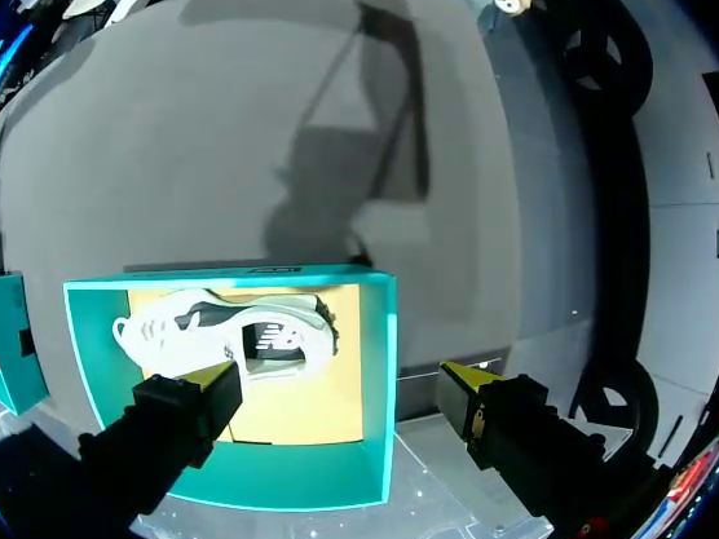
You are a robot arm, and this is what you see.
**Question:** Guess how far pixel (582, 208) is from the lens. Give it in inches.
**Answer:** about 17.9in

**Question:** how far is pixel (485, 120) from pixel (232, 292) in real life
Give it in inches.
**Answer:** about 19.2in

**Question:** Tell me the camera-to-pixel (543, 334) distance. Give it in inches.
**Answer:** about 17.8in

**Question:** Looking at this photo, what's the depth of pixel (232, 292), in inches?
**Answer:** about 13.2in

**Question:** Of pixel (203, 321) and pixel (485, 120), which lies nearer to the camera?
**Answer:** pixel (203, 321)

